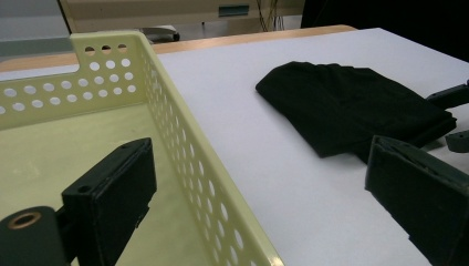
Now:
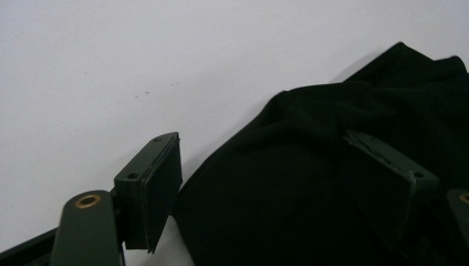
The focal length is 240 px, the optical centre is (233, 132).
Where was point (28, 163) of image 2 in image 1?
[249, 101]
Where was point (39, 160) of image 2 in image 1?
[253, 101]
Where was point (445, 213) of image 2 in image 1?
[395, 118]
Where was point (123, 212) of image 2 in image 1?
on the gripper
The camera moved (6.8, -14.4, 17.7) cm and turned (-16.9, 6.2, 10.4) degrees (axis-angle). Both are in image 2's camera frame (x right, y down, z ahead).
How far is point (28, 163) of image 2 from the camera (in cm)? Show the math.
Match in image 1: (249, 101)
Lens distortion: small
Without the rotation = (249, 101) rotated by (16.9, -6.2, -10.4) degrees = (210, 24)
Parallax in x = 210 − 28 = 182 px
Pixels from centre = 210 − 233 = -23 px
Depth = (focal length × move right − pixels from centre × move ahead) / parallax = (240 × 6.8 − (-23) × 17.7) / 182 = (1632 − (-407.1)) / 182 = 2039.1 / 182 = 11.2 cm
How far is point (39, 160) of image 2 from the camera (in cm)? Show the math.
Match in image 1: (253, 101)
Lens distortion: small
Without the rotation = (253, 101) rotated by (16.9, -6.2, -10.4) degrees = (214, 23)
Parallax in x = 214 − 39 = 175 px
Pixels from centre = 214 − 233 = -19 px
Depth = (focal length × move right − pixels from centre × move ahead) / parallax = (240 × 6.8 − (-19) × 17.7) / 175 = (1632 − (-336.3)) / 175 = 1968.3 / 175 = 11.2 cm
